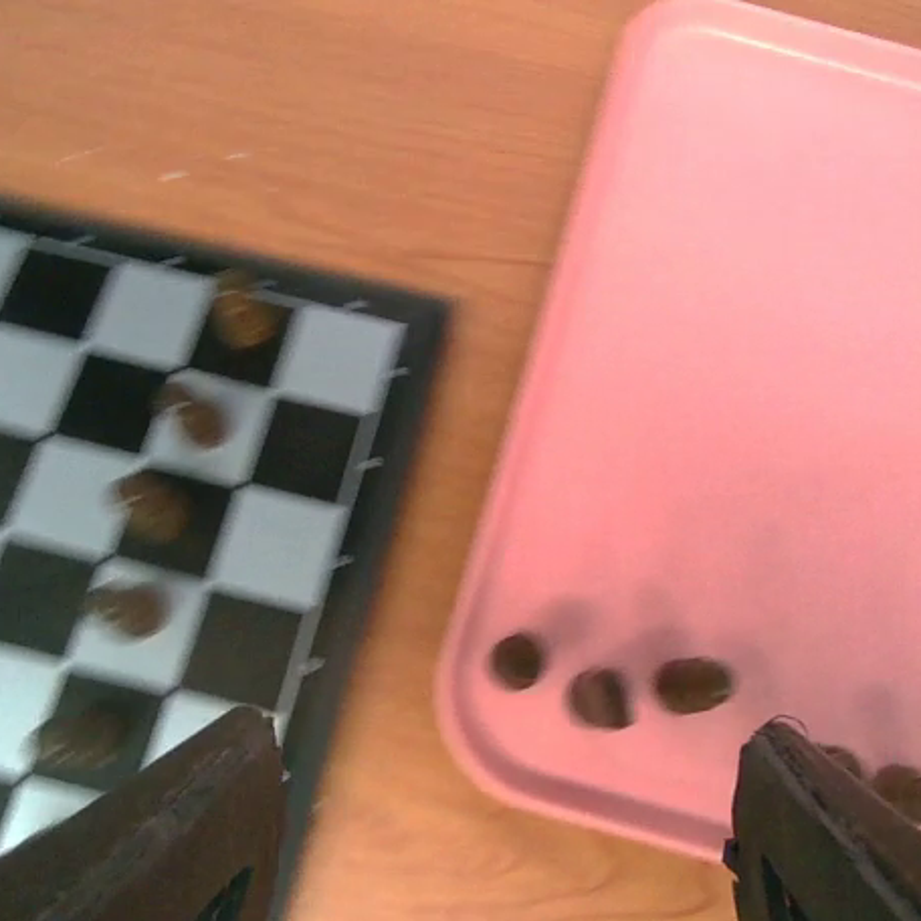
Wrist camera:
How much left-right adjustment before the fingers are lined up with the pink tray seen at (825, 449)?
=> Right: 0.106 meters.
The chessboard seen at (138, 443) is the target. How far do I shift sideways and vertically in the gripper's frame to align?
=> Left: 0.118 meters / down: 0.023 meters.
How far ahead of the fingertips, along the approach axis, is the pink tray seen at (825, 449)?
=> 0.182 meters.
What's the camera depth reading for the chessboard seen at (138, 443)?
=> 0.244 meters.
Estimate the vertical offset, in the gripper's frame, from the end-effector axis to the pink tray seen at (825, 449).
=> Down: 0.036 meters.
